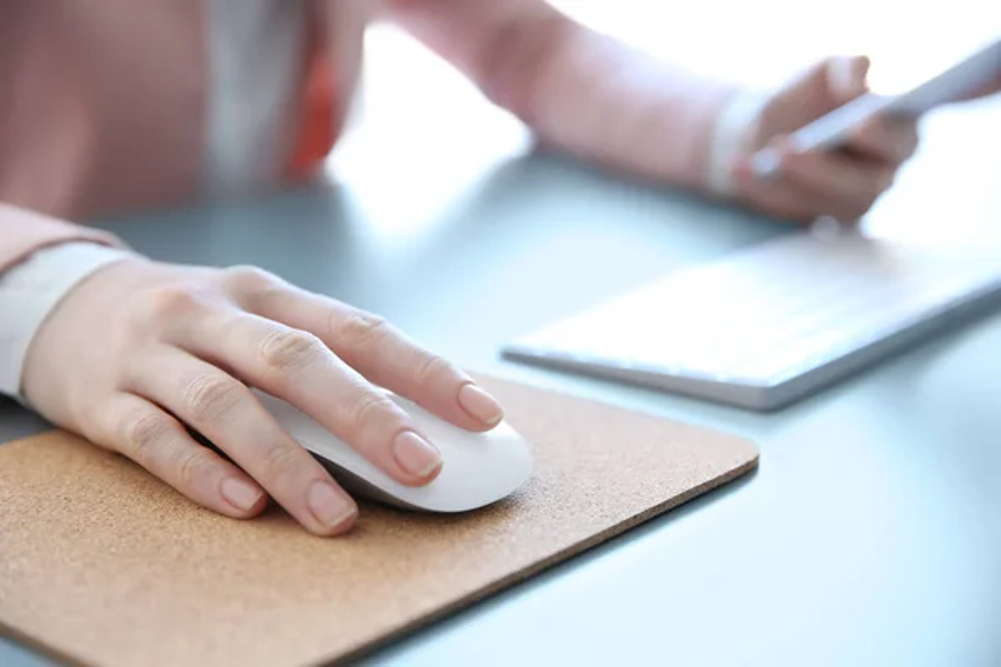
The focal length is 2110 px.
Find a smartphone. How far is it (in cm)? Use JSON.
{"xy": [893, 105], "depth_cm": 101.3}
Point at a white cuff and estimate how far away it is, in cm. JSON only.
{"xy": [733, 139], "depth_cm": 107.5}
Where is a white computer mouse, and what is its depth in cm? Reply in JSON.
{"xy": [452, 484], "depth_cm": 68.2}
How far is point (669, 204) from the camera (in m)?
1.073
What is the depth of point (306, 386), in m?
0.700
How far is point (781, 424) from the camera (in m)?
0.773
